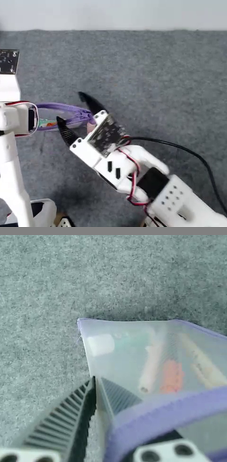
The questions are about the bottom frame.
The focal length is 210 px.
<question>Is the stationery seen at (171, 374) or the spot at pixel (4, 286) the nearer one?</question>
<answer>the stationery seen at (171, 374)</answer>
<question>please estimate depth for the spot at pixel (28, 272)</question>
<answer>286 mm</answer>
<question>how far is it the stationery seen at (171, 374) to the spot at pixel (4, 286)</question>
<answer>244 mm</answer>
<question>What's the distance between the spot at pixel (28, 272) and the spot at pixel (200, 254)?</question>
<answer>227 mm</answer>
